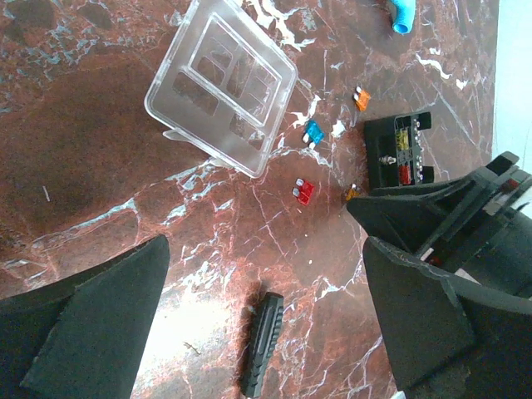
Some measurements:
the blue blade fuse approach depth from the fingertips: 5.3 inches.
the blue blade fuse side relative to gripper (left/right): Right.
